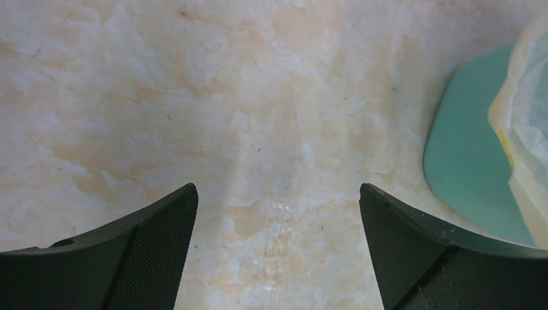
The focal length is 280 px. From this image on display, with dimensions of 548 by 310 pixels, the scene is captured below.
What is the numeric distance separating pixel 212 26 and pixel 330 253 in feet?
0.721

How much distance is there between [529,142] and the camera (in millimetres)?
170

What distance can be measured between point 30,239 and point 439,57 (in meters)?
0.411

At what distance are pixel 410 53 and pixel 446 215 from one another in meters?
0.186

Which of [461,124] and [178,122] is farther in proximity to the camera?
[461,124]

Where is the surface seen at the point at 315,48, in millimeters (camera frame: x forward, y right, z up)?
(260, 35, 100)

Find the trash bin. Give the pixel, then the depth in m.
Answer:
(466, 168), 0.248 m

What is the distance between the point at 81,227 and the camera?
0.184 meters

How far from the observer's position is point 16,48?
0.579 feet

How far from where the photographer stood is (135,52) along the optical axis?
0.663 ft

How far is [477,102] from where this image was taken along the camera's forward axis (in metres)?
0.258

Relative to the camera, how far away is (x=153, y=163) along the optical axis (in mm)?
203

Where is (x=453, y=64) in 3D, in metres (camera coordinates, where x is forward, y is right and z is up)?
(0.333, 0.211, 0.109)

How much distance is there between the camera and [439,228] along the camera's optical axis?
0.087 metres

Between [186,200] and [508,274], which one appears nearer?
[508,274]

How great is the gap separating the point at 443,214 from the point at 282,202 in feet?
0.649

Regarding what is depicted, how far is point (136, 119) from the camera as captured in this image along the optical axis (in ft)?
0.656

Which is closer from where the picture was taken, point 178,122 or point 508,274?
point 508,274
